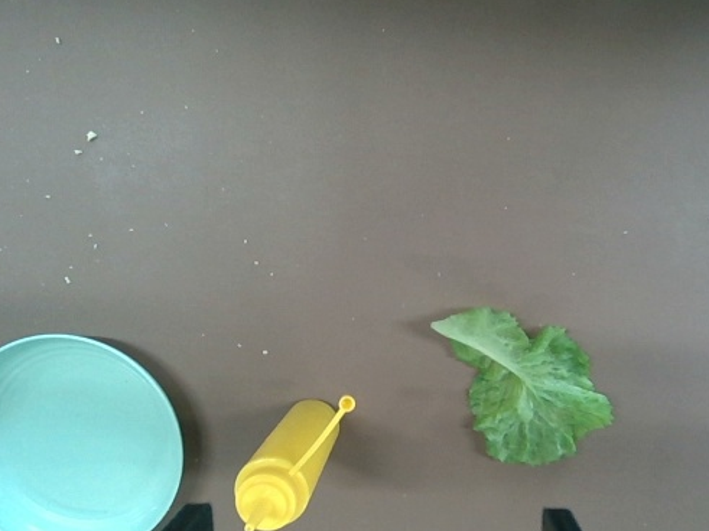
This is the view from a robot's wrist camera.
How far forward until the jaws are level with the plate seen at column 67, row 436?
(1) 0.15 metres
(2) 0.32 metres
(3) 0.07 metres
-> 2
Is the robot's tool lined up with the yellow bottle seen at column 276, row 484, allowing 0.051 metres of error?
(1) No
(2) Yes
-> 1
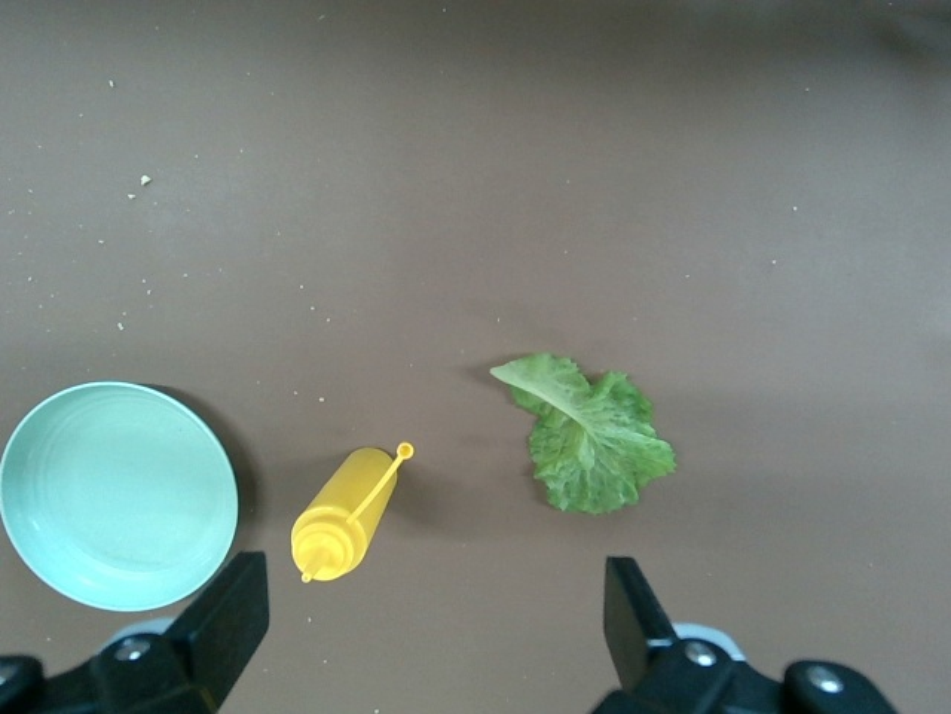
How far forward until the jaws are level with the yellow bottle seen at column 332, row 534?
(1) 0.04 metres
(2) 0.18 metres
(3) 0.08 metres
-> 2
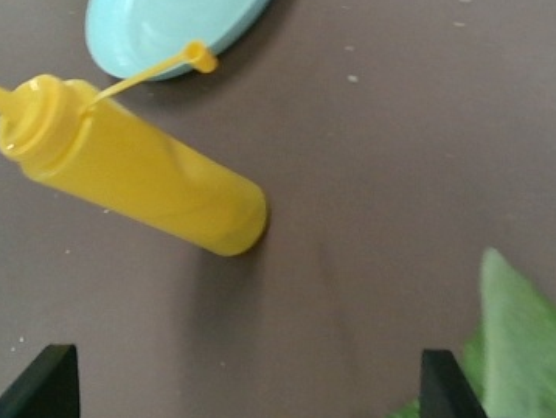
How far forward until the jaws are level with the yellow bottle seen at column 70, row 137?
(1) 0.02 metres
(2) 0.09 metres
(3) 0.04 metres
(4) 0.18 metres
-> 2
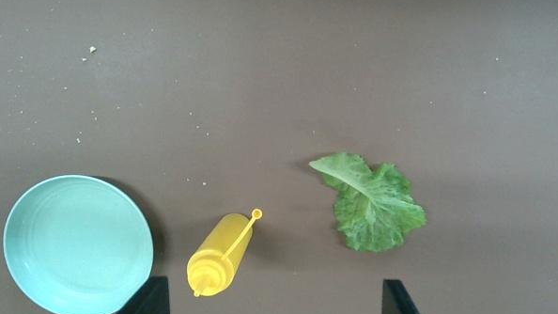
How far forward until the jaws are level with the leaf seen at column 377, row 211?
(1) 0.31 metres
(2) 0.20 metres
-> 1
